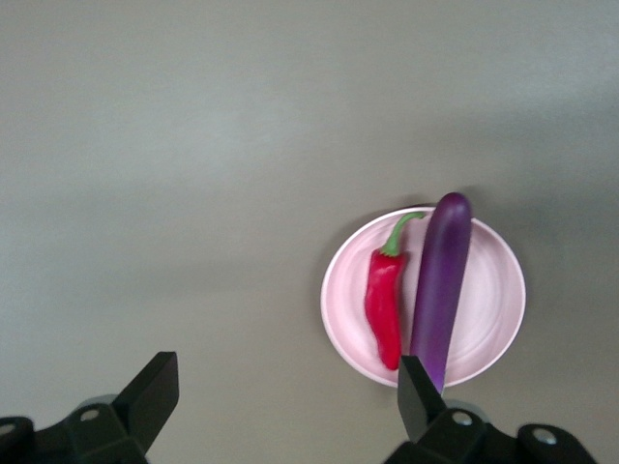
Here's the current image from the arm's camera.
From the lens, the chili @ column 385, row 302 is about 365 mm away.
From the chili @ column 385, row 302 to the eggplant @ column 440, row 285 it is 56 mm.
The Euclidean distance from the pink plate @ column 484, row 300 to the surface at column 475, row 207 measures 96 mm.
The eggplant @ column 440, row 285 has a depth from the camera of 336 mm.
